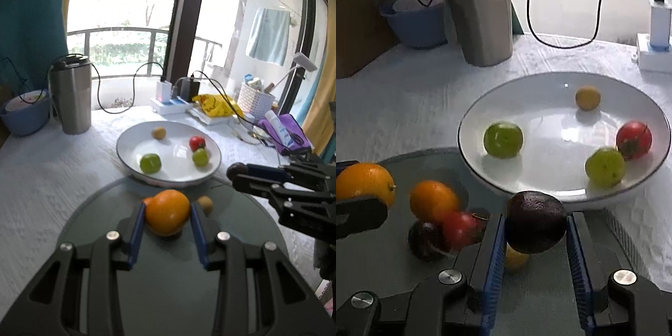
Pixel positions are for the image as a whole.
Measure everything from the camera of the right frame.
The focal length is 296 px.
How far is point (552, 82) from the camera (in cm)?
30.9
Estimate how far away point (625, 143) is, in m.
0.222
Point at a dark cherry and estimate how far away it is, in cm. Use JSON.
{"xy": [425, 240], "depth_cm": 17.5}
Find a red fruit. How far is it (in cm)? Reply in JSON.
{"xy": [461, 228], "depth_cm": 17.8}
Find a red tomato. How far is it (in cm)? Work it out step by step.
Position in the image: (633, 140)
Edge pixels: (625, 123), (642, 156)
Span in pixels = √((642 − 625)² + (156 − 123)²) = 37 px
Actual span ≈ 2.9 cm
Distance from the camera = focal length × actual span / span in pixels = 296 × 2.9 / 37 = 23.2 cm
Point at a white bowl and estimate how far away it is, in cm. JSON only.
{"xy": [655, 166], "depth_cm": 19.8}
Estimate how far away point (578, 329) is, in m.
0.144
